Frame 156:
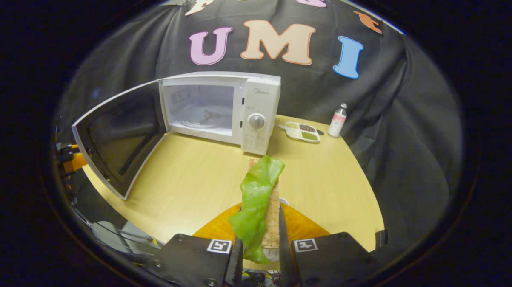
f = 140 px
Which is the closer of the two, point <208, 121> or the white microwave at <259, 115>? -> white microwave at <259, 115>
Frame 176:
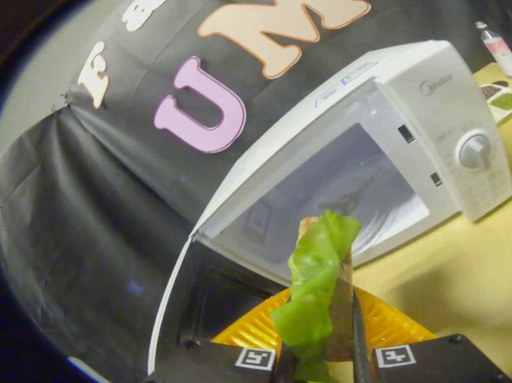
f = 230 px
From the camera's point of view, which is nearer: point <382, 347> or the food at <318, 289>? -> point <382, 347>
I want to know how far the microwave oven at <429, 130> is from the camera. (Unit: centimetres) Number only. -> 13.9
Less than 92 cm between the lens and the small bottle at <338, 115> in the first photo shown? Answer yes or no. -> Yes.
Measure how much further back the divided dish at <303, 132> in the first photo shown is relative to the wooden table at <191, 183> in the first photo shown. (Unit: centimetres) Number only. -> 28.1
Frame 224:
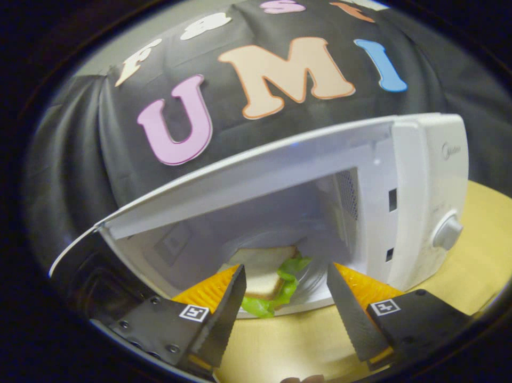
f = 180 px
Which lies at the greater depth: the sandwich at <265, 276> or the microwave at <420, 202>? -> sandwich
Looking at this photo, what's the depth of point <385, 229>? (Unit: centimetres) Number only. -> 12.1
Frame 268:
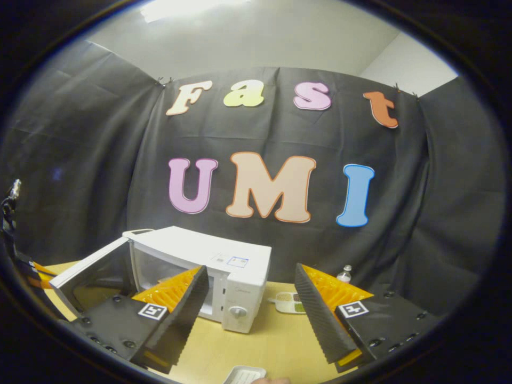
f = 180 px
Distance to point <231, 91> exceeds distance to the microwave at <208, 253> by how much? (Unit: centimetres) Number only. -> 34.7
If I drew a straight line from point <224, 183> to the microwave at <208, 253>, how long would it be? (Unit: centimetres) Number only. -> 39.0
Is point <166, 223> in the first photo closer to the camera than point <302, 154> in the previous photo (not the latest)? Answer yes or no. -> No.
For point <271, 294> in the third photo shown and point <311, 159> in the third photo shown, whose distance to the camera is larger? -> point <271, 294> in the third photo shown
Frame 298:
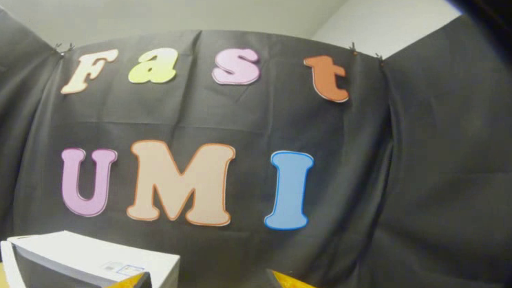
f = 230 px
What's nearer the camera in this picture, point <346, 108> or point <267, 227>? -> point <267, 227>
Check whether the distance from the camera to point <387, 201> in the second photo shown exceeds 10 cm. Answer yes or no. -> Yes.
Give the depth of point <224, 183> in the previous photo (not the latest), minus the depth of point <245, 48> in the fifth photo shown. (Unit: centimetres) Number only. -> -16.0
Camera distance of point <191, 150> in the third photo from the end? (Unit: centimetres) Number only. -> 47.4
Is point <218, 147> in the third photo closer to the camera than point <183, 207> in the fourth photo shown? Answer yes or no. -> Yes.
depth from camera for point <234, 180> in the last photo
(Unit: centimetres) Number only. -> 71.6
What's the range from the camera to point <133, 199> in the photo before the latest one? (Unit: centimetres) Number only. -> 79.5
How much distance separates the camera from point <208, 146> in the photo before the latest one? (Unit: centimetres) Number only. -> 76.2
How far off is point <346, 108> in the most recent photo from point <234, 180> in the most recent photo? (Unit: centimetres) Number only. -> 56.0
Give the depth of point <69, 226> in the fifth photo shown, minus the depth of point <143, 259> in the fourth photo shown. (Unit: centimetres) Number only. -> 14.7
